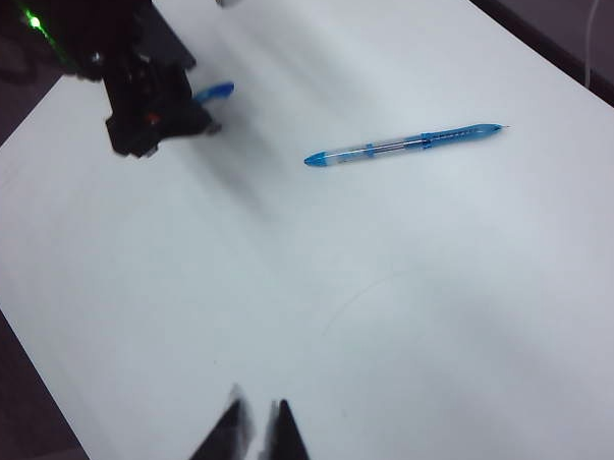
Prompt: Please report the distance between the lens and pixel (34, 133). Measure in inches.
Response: 17.1 in.

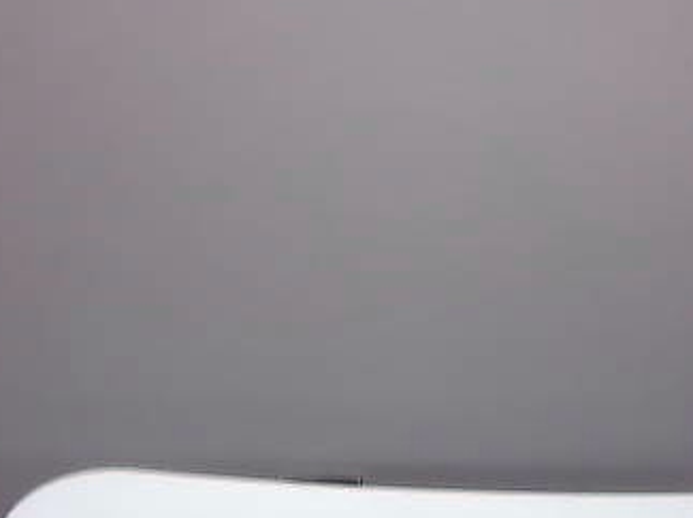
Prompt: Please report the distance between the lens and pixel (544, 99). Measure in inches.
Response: 31.0 in.

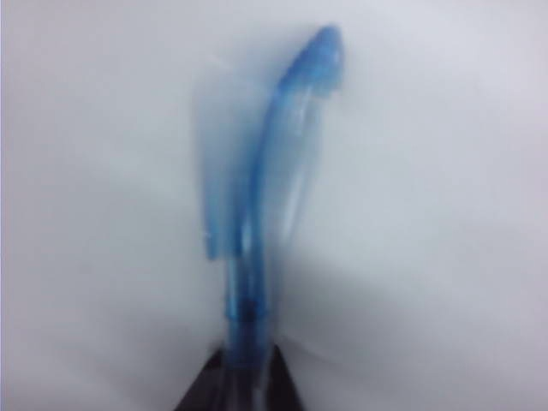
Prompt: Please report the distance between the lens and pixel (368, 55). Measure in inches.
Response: 3.2 in.

